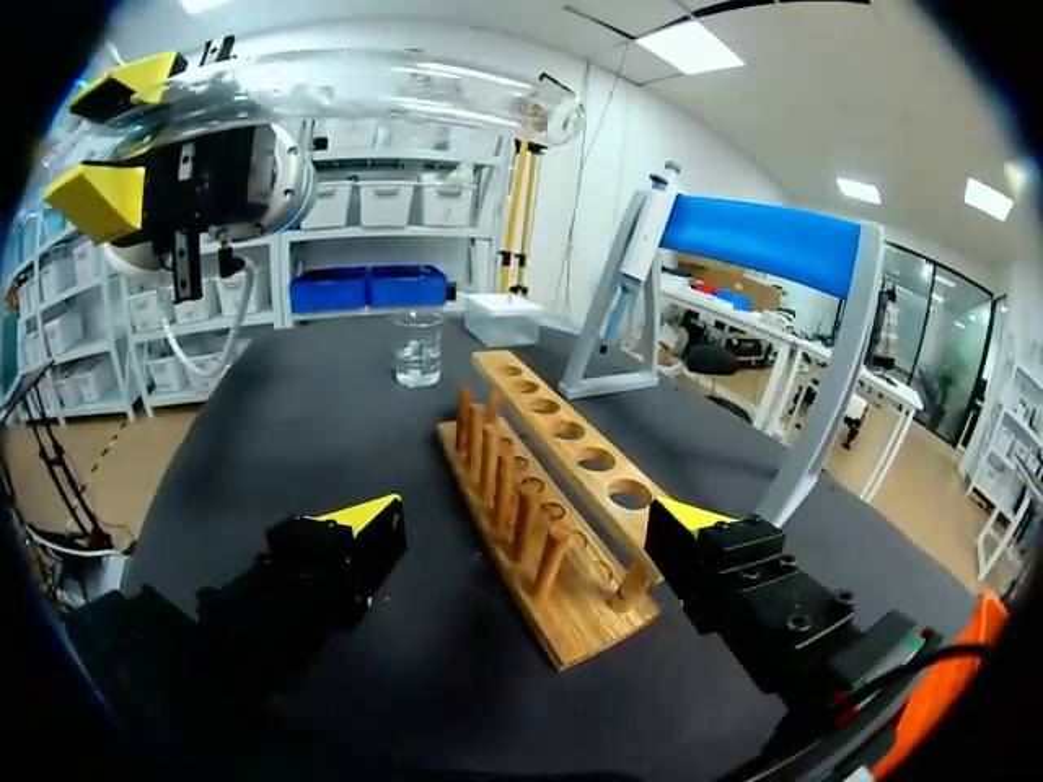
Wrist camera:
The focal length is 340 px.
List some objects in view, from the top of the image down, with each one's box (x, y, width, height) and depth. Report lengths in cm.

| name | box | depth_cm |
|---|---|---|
| white storage bin | [422, 174, 54, 52] | 155.2 |
| white storage bin | [359, 181, 55, 45] | 139.6 |
| white storage bin | [301, 184, 51, 46] | 131.2 |
| blue storage bin | [368, 266, 80, 42] | 159.3 |
| blue storage bin | [290, 267, 78, 47] | 145.5 |
| white table | [662, 275, 135, 158] | 199.8 |
| white storage bin | [464, 293, 79, 54] | 56.4 |
| black office chair | [684, 342, 67, 80] | 142.4 |
| wooden test tube rack | [438, 388, 220, 282] | 17.6 |

